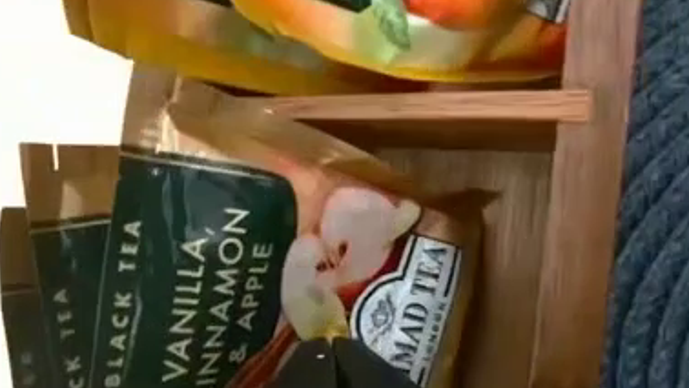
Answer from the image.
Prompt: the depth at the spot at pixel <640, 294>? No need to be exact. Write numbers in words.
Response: one hundred seventeen millimetres

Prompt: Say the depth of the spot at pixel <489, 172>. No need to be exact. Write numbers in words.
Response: one hundred twenty-three millimetres

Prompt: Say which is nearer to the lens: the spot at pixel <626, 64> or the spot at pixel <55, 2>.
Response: the spot at pixel <626, 64>

